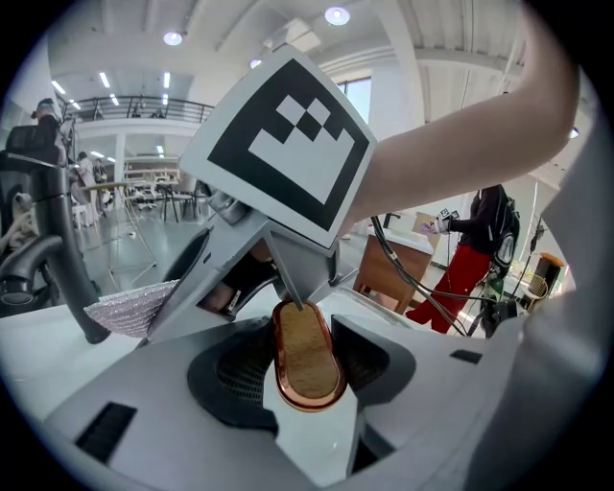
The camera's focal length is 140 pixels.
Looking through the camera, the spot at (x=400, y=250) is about 0.779 m away.
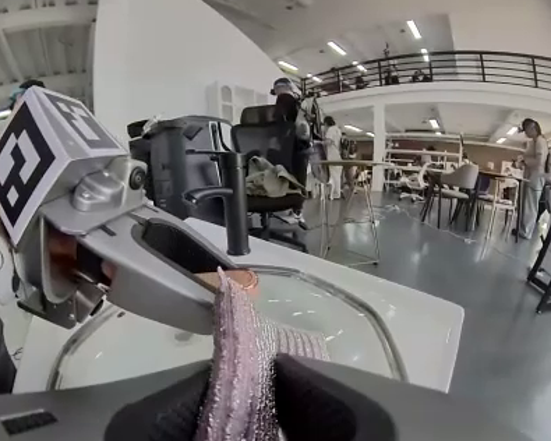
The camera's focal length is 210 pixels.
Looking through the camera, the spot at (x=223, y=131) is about 1.640 m away.
